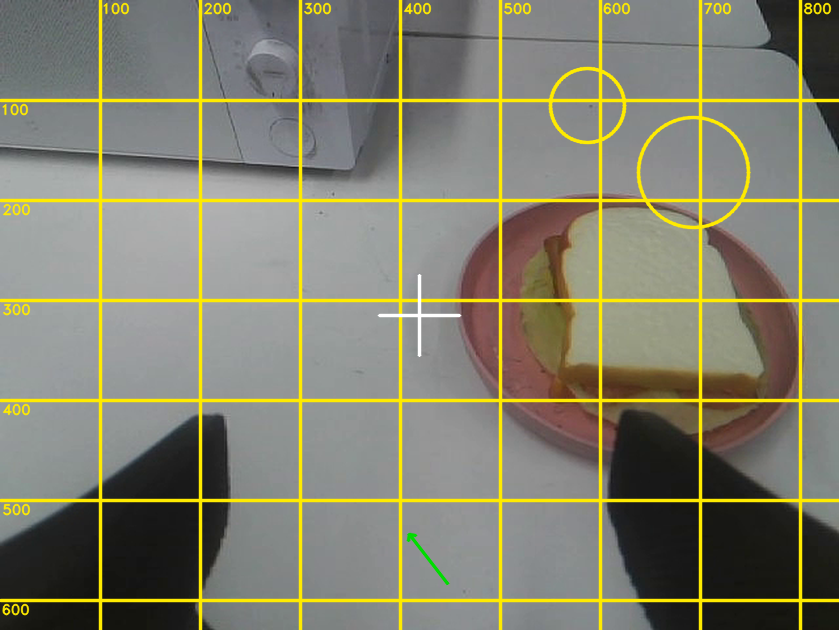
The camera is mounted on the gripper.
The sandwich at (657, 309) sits two hundred ninety-nine millimetres from the gripper's fingertips.
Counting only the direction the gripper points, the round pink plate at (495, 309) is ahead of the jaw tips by three hundred eight millimetres.
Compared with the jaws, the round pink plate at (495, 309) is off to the right.
